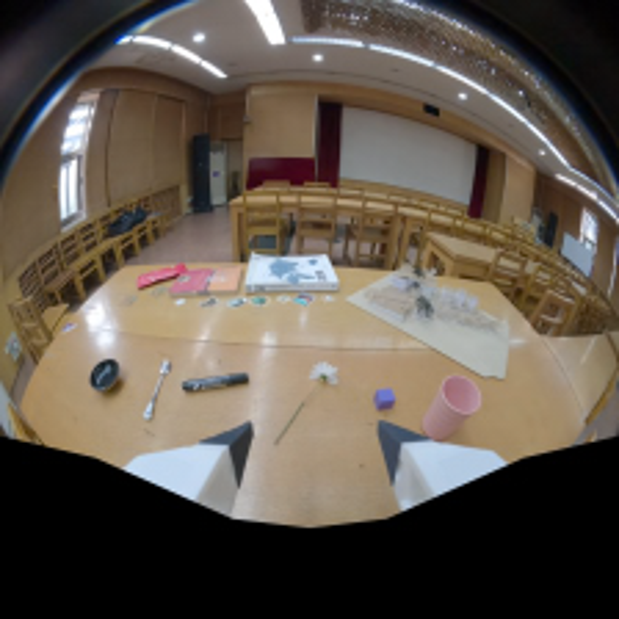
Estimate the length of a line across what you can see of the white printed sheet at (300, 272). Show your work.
Real size ~ 28.9 cm
Opposite edges: (247, 272), (335, 272)
Size in pixels = 335 - 247 = 88 px
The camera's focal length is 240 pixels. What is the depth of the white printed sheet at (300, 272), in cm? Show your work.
Distance = focal length * real size / size in pixels = 240 * 28.9 / 88 = 78.8 cm
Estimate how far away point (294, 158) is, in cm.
495.3
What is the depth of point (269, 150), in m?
4.799
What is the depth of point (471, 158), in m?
5.126
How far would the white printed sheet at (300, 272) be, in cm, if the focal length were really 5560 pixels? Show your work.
Distance = focal length * real size / size in pixels = 5560 * 28.9 / 88 = 1826.0 cm
